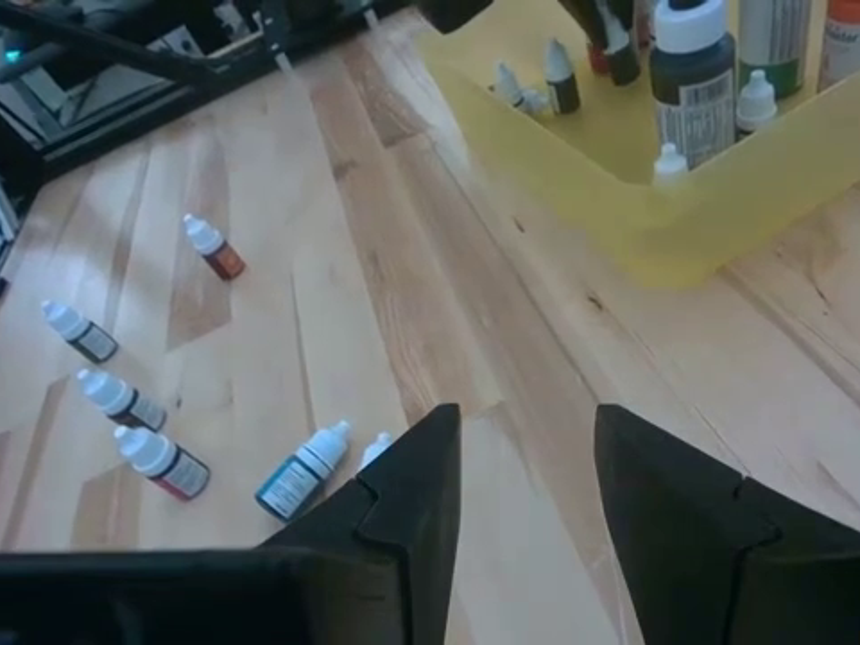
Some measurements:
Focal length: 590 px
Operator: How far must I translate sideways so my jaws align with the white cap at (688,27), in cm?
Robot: right by 7.7 cm
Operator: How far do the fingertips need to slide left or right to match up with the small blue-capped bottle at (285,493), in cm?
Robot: left by 8.9 cm
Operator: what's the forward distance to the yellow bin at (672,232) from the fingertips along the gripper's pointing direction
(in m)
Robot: 0.135 m
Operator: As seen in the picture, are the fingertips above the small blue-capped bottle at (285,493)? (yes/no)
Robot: yes
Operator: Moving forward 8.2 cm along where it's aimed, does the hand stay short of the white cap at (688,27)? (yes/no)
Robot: yes
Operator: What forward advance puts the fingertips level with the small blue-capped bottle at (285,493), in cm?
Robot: 10.4 cm
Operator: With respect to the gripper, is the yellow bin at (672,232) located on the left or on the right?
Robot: right
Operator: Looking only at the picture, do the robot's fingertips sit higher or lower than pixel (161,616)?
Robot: higher
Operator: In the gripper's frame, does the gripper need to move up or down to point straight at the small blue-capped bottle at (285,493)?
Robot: down
